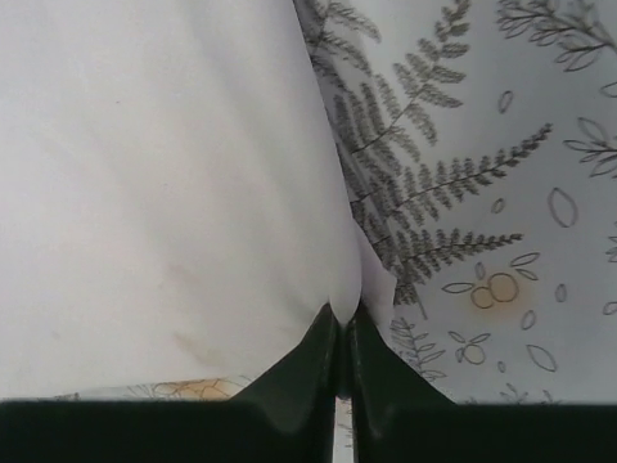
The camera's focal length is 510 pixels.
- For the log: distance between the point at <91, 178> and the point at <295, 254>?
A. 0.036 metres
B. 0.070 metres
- B
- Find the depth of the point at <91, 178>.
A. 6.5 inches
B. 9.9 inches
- A
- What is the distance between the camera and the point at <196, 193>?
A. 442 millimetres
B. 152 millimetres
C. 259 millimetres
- B
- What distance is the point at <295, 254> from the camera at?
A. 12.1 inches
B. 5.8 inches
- B
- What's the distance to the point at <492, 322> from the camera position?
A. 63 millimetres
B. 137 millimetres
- B
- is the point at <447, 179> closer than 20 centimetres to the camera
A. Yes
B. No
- A
